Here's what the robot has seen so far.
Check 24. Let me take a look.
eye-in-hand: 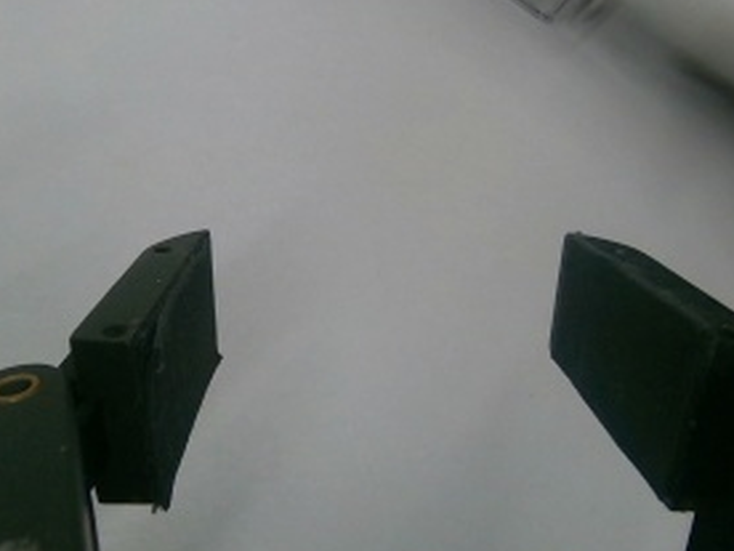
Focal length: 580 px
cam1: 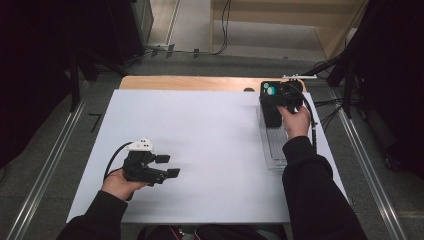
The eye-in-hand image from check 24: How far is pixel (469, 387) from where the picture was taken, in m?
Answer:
0.200m
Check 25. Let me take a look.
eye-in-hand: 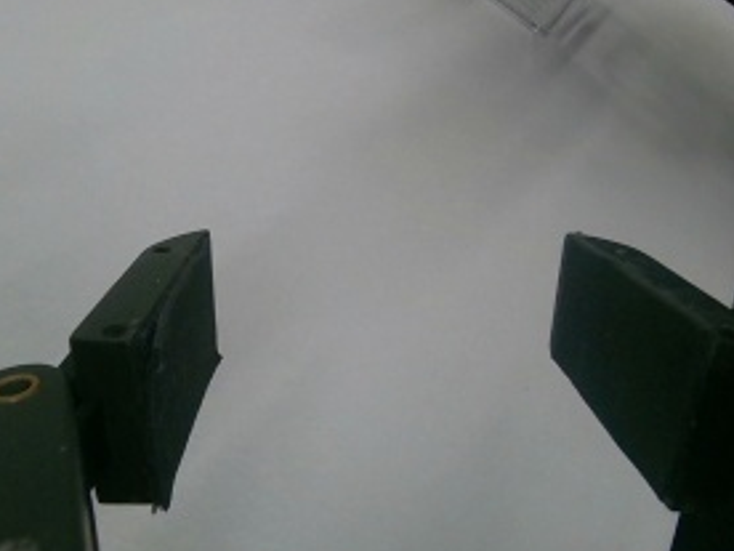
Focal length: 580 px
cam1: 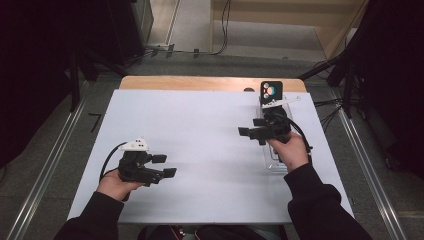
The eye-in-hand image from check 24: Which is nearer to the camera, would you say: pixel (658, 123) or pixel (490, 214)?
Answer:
pixel (490, 214)
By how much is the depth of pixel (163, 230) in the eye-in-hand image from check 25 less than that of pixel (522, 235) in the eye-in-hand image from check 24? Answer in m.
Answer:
0.055m
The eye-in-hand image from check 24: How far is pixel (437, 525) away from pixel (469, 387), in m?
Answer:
0.047m
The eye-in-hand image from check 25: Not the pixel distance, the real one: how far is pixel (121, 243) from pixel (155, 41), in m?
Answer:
0.101m
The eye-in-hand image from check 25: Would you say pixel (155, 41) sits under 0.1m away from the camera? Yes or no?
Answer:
no
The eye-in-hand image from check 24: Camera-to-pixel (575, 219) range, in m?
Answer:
0.264m
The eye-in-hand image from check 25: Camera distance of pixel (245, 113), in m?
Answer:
0.231m
